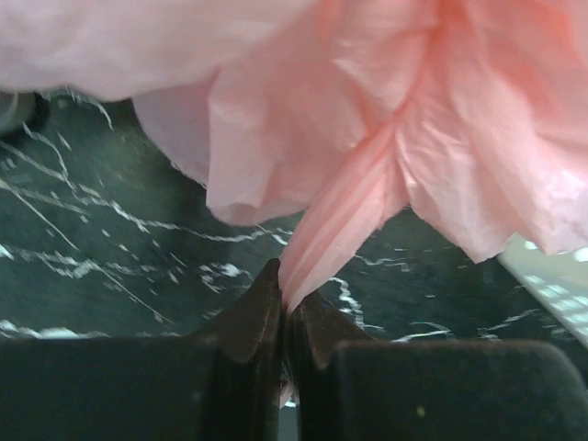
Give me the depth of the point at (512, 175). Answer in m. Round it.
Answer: 0.10
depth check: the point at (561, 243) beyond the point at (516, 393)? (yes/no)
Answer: Yes.
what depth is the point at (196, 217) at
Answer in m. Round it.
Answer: 0.20
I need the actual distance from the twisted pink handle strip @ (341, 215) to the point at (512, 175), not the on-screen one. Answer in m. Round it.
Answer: 0.04
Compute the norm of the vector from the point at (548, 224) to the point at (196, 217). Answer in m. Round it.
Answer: 0.15
